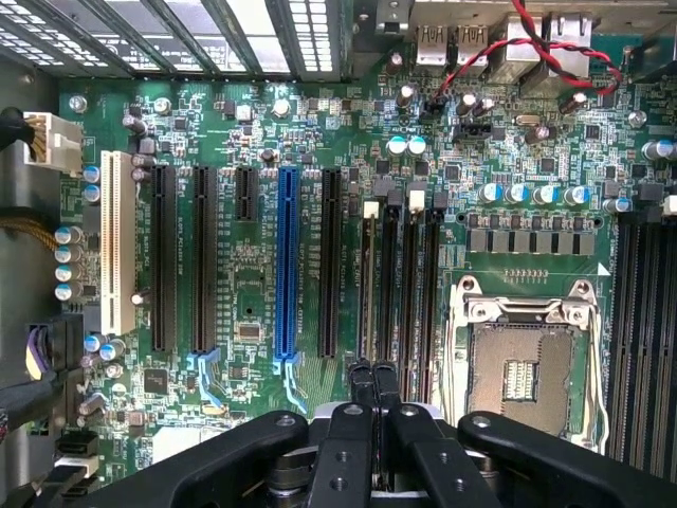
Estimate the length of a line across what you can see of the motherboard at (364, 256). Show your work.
True size ≈ 27.4 cm
Opposite edges: (57, 276), (617, 240)
Size in pixels = sqrt((617 - 57)^2 + (276 - 240)^2) = 561 px
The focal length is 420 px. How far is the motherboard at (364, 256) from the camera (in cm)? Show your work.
Depth = focal length * true size / size in pixels = 420 * 27.4 / 561 = 20.5 cm
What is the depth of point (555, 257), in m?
0.203
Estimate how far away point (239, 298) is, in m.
0.209
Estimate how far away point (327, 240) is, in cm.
19.6
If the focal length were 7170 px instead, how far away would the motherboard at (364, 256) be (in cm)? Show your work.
Depth = focal length * true size / size in pixels = 7170 * 27.4 / 561 = 350.2 cm
